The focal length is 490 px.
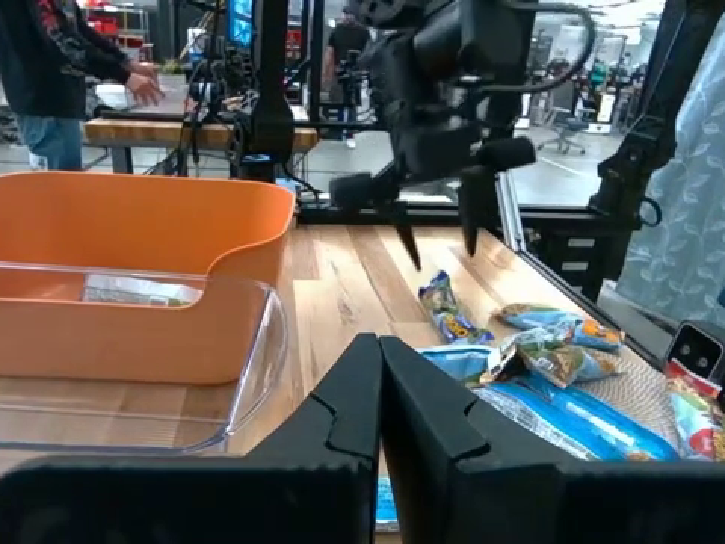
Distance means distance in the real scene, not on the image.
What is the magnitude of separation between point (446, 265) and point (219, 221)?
287 mm

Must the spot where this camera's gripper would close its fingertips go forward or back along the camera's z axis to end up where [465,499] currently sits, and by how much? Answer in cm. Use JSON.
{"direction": "back", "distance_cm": 5.4}

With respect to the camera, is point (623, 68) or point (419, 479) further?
point (623, 68)

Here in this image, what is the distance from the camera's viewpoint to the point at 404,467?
7.9 cm

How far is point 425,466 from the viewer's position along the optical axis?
2.71 inches

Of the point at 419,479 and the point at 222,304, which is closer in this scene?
the point at 419,479

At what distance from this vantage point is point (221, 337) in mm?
360

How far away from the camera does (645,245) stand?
1836mm

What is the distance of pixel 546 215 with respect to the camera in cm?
76.0

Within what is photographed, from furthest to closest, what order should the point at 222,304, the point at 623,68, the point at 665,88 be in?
1. the point at 623,68
2. the point at 665,88
3. the point at 222,304

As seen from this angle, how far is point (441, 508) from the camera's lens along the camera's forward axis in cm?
6.3

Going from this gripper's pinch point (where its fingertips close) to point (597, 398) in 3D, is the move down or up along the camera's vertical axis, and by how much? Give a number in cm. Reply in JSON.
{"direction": "down", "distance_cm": 7.4}

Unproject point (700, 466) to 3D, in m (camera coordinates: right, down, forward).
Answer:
(0.025, 0.014, 0.036)

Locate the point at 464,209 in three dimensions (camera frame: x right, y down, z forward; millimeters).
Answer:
(96, -59, 470)

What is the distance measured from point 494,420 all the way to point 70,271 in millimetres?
509

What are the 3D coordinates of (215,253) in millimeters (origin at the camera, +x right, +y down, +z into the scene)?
(-156, -20, 512)

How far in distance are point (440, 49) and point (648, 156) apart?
0.48 meters

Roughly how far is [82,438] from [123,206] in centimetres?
26.0

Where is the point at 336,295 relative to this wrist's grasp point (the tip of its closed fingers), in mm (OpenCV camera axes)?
(-34, 5, 419)

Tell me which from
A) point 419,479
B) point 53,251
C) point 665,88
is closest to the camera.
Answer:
point 419,479

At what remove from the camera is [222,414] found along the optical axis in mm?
352

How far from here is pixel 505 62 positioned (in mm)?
387

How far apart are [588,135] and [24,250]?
4.17m

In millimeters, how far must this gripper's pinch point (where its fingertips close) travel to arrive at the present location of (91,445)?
291

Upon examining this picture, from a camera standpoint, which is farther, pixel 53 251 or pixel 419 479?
pixel 53 251

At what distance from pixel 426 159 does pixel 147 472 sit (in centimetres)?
39.6

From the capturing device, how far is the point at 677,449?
1.030 ft
